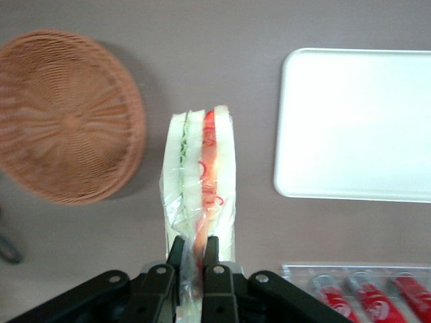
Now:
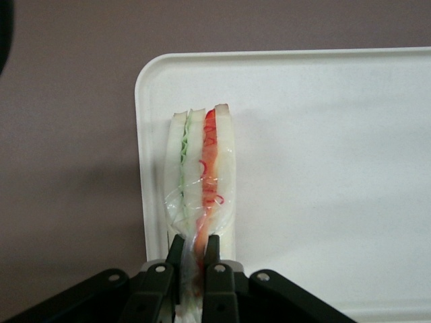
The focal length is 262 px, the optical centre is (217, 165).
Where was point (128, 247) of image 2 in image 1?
[263, 149]
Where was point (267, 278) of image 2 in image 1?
on the gripper
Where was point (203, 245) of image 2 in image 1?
moved
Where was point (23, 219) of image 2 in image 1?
hidden
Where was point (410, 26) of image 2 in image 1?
out of view
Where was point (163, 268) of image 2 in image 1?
on the gripper
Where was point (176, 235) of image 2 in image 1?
on the gripper
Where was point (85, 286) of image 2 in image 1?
on the gripper
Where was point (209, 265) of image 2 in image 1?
on the gripper
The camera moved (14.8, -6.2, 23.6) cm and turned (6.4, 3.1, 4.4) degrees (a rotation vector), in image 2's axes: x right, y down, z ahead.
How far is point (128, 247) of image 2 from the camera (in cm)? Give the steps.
Match in image 1: (263, 149)
Lens distortion: small
With the camera's turn undone = (263, 149) rotated by (-6.4, -3.1, -4.4) degrees = (248, 175)
Parallax in x = 248 − 128 = 120 px
Pixels from centre = 248 − 217 = 31 px
Depth = (focal length × move right − pixels from centre × move ahead) ÷ parallax = (262 × 14.8 − 31 × 23.6) ÷ 120 = (3877.6 − 731.6) ÷ 120 = 3146 ÷ 120 = 26.2 cm
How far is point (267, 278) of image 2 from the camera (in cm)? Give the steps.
Match in image 1: it moves with the camera, so can't triangulate
Estimated depth ≈ 10.7 cm
